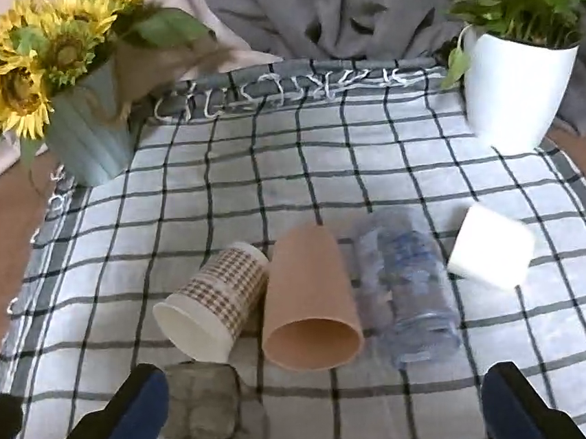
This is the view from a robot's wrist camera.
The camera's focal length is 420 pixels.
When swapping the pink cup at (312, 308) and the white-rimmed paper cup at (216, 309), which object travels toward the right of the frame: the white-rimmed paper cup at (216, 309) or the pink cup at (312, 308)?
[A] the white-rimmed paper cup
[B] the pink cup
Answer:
[A] the white-rimmed paper cup
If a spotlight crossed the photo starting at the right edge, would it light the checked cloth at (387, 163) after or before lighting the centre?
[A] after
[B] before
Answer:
[B] before
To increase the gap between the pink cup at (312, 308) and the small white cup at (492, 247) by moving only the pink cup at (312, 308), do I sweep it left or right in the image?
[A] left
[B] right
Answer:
[A] left
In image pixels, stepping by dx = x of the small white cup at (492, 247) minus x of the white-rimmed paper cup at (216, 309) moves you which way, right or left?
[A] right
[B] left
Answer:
[A] right
